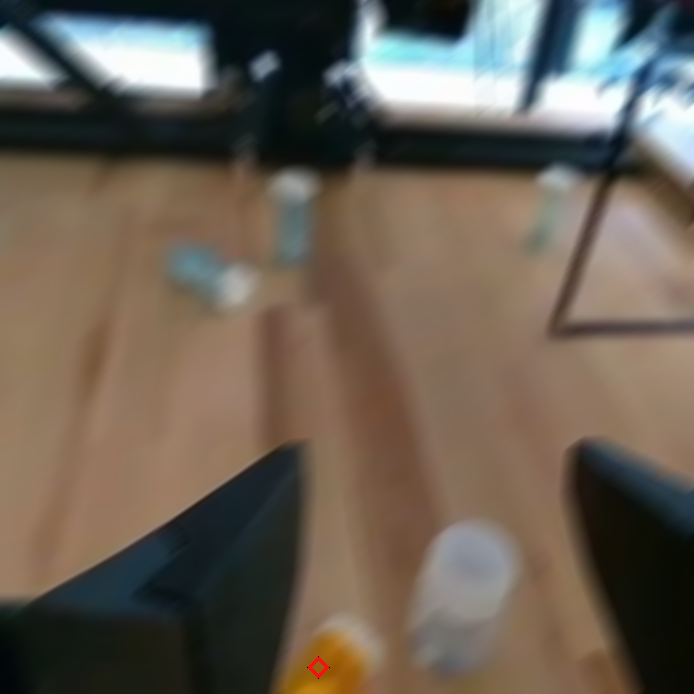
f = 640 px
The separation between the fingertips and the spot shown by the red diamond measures 0.168 meters.
